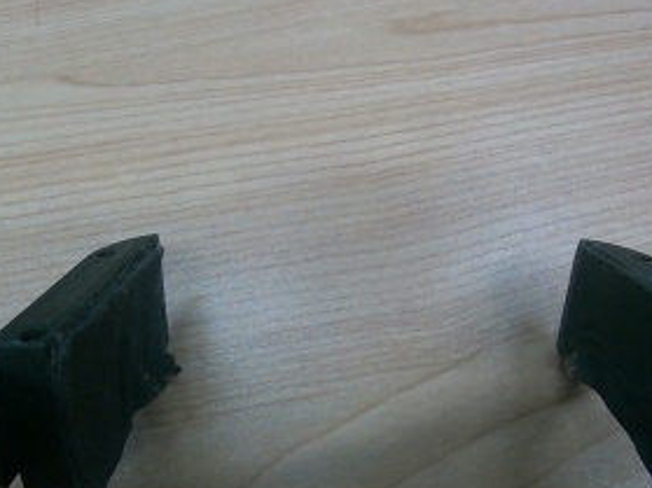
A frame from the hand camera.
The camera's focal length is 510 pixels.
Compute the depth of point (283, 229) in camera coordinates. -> The depth is 125 millimeters.
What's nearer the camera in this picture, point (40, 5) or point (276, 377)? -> Point (276, 377) is closer to the camera.
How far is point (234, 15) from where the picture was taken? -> I'd estimate 148 millimeters.
